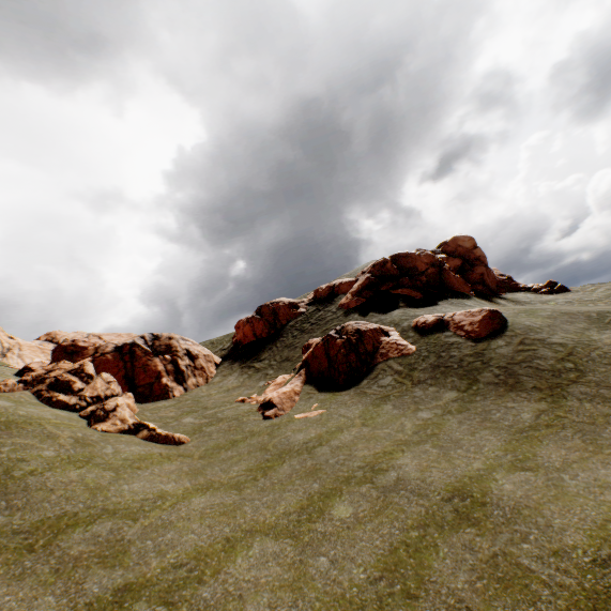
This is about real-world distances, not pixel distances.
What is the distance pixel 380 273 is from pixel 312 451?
20.4 m

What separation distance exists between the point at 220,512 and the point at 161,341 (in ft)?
69.5

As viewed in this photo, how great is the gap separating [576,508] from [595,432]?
14.2ft

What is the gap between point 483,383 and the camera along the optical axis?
15.4 metres

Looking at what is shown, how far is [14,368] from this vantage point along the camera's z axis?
30073mm

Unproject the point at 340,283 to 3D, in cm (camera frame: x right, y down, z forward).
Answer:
(342, -212, 3328)

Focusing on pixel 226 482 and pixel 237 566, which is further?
pixel 226 482

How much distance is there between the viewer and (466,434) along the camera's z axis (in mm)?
12422

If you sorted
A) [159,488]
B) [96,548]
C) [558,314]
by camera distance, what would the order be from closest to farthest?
[96,548], [159,488], [558,314]

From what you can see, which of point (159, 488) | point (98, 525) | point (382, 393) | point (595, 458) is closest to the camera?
point (98, 525)

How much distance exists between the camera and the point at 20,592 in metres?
7.30

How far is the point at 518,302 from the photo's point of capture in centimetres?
3232

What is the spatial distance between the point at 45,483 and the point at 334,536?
363 inches

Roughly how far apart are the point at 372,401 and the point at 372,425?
2251mm

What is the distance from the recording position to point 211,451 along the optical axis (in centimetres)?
1457

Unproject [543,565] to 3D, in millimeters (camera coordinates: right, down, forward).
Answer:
(4618, 5070, 6726)

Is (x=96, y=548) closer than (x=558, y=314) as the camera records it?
Yes

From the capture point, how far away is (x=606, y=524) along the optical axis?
7.22 meters

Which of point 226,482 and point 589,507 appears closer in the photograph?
point 589,507

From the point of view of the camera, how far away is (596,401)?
40.6 ft

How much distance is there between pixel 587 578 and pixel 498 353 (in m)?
11.6

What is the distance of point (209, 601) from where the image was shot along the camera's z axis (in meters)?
6.96

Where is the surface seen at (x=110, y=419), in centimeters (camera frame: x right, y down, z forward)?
(-928, 549, 1622)
